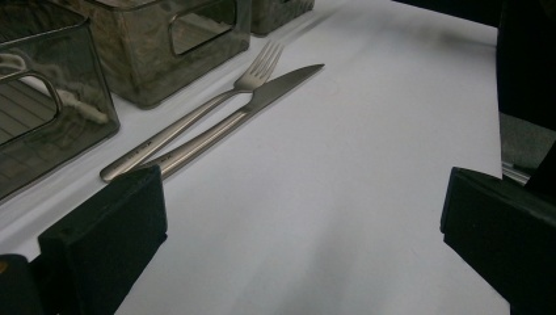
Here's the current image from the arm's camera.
<question>Range to the spot at pixel column 367, row 38?</question>
<answer>0.373 meters</answer>
<question>I wonder if the spot at pixel column 189, row 236 is further away from the camera than the spot at pixel column 311, row 16. Reply YES or NO.</question>
<answer>NO</answer>
<question>Which is the more distant of the spot at pixel column 382, row 129 and the spot at pixel column 358, row 243?</question>
<answer>the spot at pixel column 382, row 129</answer>
<question>what depth is the spot at pixel column 197, row 167 at</question>
<answer>0.193 meters</answer>
<question>From the camera, how far is the spot at pixel column 477, row 190?</question>
<answer>0.071 meters</answer>
<question>Using depth, how far is the spot at pixel column 197, row 167 from the spot at pixel column 358, row 243?</question>
<answer>0.114 meters</answer>
